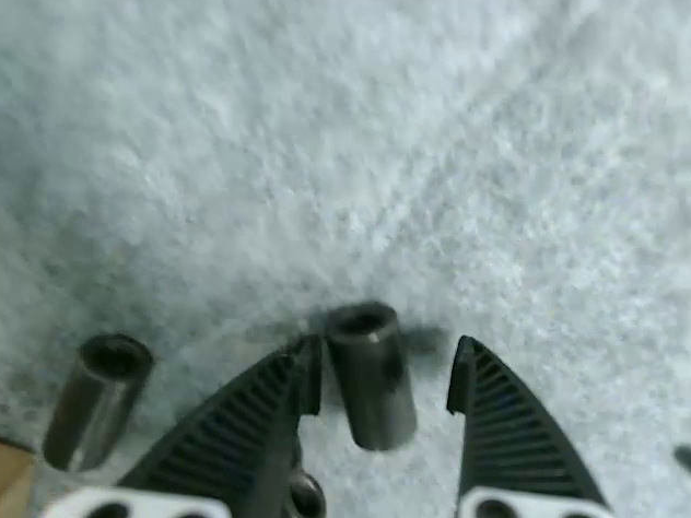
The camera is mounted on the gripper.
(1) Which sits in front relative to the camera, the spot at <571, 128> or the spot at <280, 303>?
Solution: the spot at <571, 128>
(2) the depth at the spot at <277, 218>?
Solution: ~0.121 metres
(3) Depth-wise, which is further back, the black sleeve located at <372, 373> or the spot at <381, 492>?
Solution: the spot at <381, 492>
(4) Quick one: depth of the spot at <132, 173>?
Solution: ~0.121 metres
